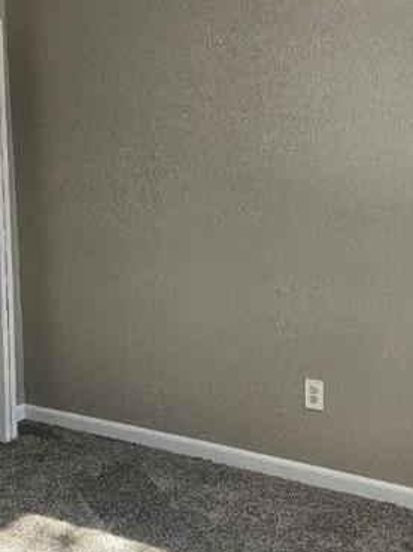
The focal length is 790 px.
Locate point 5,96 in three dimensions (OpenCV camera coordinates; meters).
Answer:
(-0.96, -0.86, 3.77)

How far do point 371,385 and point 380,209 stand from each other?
2.29 ft

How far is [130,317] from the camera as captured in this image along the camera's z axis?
12.3ft

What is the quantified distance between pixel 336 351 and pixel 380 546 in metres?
0.77

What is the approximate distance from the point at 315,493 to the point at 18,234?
1967mm

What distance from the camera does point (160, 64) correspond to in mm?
3481

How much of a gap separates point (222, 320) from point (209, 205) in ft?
1.66

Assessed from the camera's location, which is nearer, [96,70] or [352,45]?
[352,45]

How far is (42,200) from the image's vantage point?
3.96 metres

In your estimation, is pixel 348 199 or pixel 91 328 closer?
pixel 348 199

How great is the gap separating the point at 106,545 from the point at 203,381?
0.94 metres

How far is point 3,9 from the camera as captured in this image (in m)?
3.93

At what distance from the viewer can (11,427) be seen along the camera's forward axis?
12.8 ft

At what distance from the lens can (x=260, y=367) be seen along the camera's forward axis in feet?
11.2

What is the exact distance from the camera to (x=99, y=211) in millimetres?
3781

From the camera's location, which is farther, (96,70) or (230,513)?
(96,70)

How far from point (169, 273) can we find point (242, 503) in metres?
1.06

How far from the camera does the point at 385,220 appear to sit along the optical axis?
3.04m

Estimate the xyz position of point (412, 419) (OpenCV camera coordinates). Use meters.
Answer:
(0.79, 0.55, 3.09)

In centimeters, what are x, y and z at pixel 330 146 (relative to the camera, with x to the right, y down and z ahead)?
(49, -51, 312)

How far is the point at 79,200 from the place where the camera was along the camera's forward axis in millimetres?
3838
